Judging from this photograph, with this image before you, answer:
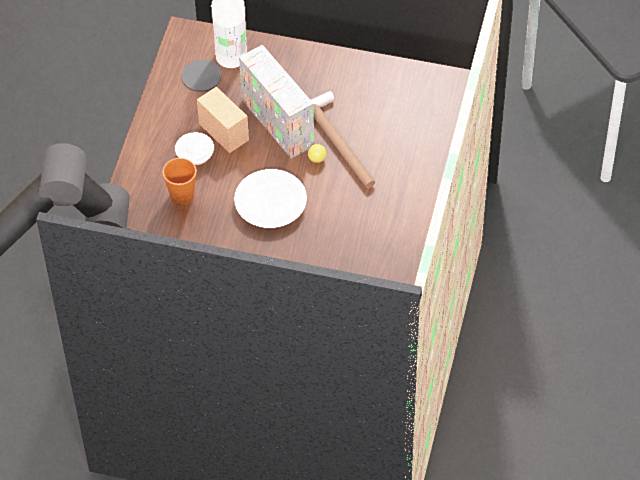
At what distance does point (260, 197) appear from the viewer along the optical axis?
16.325 ft

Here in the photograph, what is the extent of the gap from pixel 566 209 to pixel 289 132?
1158 millimetres

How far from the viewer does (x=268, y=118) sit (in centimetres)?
504.3

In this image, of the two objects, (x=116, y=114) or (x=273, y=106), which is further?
(x=116, y=114)

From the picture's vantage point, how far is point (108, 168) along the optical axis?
5.94m

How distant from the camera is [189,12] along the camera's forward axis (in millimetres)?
6259

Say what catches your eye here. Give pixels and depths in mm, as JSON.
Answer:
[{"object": "box", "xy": [277, 101], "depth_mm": 4934}]

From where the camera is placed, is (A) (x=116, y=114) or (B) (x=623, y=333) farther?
(A) (x=116, y=114)

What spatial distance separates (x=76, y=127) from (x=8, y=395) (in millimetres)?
872

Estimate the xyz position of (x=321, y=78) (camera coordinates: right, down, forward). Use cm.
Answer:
(0.4, -38.6, 517.8)

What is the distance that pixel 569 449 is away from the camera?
5423 mm

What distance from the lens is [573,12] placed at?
563.7 cm

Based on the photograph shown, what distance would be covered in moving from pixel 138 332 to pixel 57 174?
42.1cm

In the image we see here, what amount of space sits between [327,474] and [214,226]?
664mm

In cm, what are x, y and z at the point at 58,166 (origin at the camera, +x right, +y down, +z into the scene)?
(-55.7, -15.7, 461.3)

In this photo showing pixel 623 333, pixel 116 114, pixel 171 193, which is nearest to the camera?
pixel 171 193

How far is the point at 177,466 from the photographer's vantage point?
5268 millimetres

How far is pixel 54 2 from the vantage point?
628.8 cm
